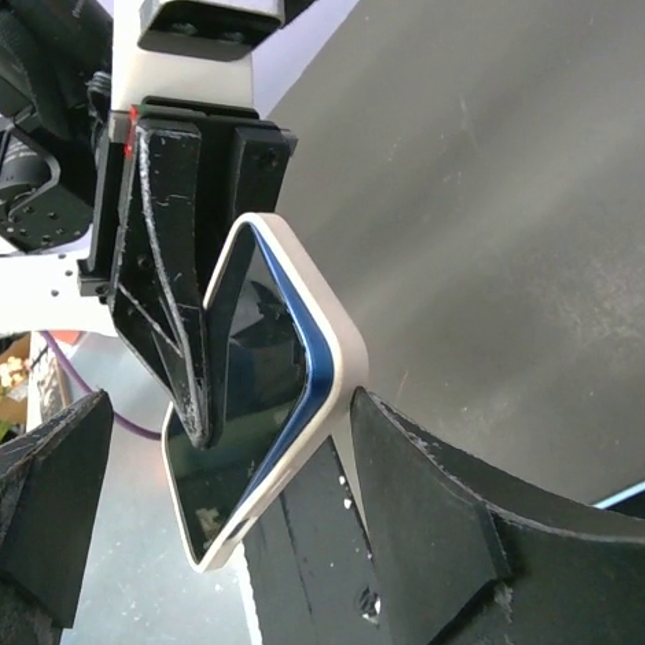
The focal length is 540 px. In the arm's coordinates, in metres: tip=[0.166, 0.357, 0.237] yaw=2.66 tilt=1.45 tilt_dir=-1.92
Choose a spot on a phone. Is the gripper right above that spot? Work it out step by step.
Phone: at (290, 353)
Spot straight below the gripper: (278, 418)
Error right in the image ≈ 0.013 m
Error up in the image ≈ 0.014 m
Image right, in the arm's axes = (cos(yaw), sin(yaw)) = (cos(2.66), sin(2.66)) = (-0.886, 0.463)
Image up, in the arm's axes = (-sin(yaw), cos(yaw)) = (-0.463, -0.886)
Move = error right · image right + error up · image up = 0.013 · (-0.886, 0.463) + 0.014 · (-0.463, -0.886) = (-0.018, -0.006) m
New position = tip + move = (0.166, 0.357) + (-0.018, -0.006) = (0.148, 0.351) m
Distance to move = √((-0.018)² + (-0.006)²) = 0.019 m
Lined up (within 0.02 m)? 0.019 < 0.02, so yes
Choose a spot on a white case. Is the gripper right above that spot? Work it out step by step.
White case: at (345, 339)
Spot straight below the gripper: (278, 418)
Error right in the image ≈ 0.031 m
Error up in the image ≈ 0.012 m
Image right, in the arm's axes = (cos(yaw), sin(yaw)) = (cos(2.66), sin(2.66)) = (-0.886, 0.463)
Image up, in the arm's axes = (-sin(yaw), cos(yaw)) = (-0.463, -0.886)
Move = error right · image right + error up · image up = 0.031 · (-0.886, 0.463) + 0.012 · (-0.463, -0.886) = (-0.033, 0.004) m
New position = tip + move = (0.166, 0.357) + (-0.033, 0.004) = (0.133, 0.361) m
Distance to move = √((-0.033)² + 0.004²) = 0.033 m
Lined up (within 0.02 m)? 0.033 ≥ 0.02, so no
